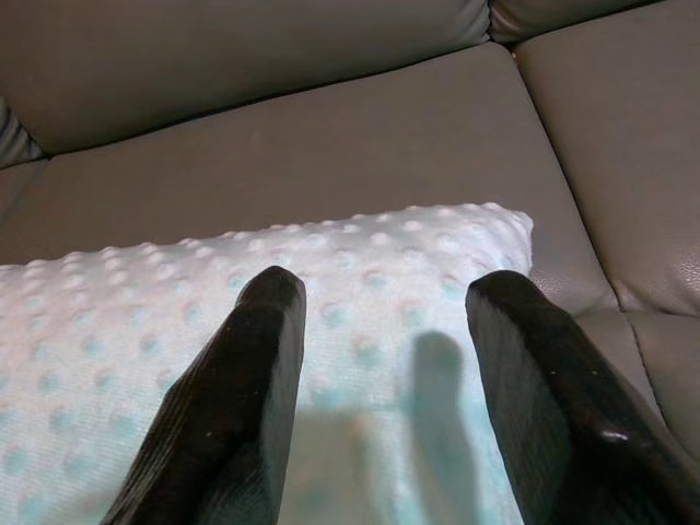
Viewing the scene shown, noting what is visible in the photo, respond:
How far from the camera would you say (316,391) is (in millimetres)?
131

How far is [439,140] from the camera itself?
14.09 inches

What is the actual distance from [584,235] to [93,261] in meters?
0.281

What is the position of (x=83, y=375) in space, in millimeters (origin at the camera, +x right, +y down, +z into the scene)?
(-91, 40, 151)

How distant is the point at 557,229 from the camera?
287 mm

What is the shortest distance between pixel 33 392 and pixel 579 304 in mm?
269

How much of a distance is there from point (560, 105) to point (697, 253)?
0.523 ft

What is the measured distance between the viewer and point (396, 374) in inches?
5.03

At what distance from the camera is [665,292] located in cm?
25.6

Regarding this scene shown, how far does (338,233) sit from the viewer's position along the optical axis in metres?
0.184

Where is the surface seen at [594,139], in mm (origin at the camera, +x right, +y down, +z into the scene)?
(180, -88, 324)

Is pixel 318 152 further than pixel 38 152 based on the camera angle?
No

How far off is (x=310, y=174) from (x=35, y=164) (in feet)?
1.175

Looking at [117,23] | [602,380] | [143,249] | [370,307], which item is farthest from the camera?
[117,23]

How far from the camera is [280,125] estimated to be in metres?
0.412

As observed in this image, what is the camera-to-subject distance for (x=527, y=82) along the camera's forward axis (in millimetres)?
397

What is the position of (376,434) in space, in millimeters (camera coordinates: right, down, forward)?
(7, 47, 120)

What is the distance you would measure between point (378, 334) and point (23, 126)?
584mm

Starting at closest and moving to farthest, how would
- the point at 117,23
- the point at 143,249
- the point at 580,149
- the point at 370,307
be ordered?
the point at 370,307, the point at 143,249, the point at 580,149, the point at 117,23

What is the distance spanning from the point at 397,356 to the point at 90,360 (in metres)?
0.107

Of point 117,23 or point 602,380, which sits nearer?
point 602,380

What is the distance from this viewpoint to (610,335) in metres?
0.245
